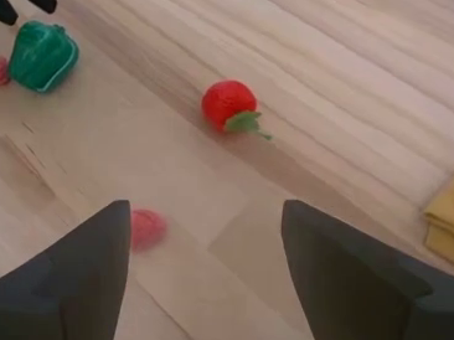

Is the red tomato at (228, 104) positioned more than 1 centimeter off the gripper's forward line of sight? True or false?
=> True
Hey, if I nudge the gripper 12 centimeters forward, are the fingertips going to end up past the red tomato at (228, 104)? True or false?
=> False
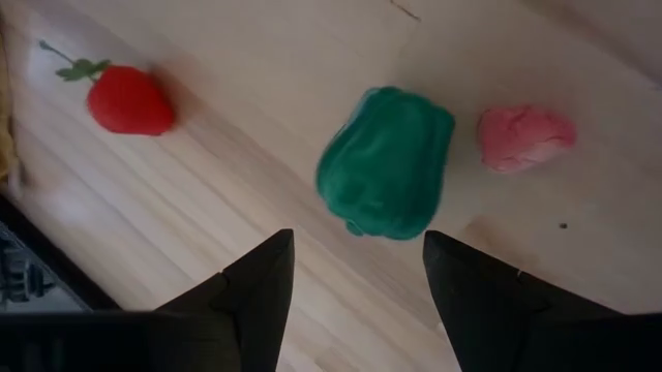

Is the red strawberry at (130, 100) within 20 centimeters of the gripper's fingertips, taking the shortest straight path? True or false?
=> True
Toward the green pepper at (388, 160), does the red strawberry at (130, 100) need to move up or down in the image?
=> down
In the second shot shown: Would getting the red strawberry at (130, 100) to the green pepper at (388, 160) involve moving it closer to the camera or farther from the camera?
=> closer
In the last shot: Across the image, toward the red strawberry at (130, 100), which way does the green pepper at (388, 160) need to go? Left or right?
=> left
